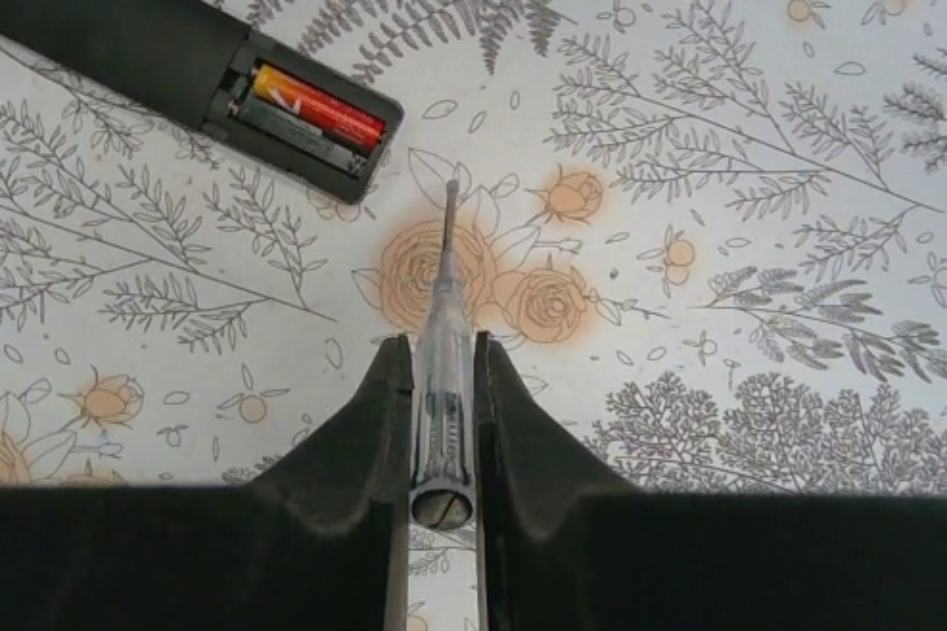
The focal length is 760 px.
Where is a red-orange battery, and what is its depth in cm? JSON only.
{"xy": [313, 106], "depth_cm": 24.1}
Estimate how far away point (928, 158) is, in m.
0.28
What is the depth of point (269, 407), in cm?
25.9
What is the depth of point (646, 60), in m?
0.26
